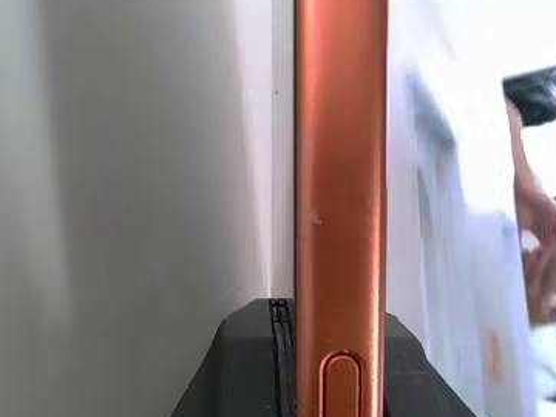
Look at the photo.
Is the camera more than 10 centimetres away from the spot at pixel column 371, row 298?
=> no
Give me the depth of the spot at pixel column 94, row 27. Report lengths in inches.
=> 4.0 inches from the camera.
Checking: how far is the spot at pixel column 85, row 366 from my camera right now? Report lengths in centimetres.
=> Around 8.5 centimetres.
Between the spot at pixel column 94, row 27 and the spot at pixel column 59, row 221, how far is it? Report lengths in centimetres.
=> Roughly 3.6 centimetres in a straight line.
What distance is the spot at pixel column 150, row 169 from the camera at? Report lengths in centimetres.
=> It's 10.6 centimetres away.
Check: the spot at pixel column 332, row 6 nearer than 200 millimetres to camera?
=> yes
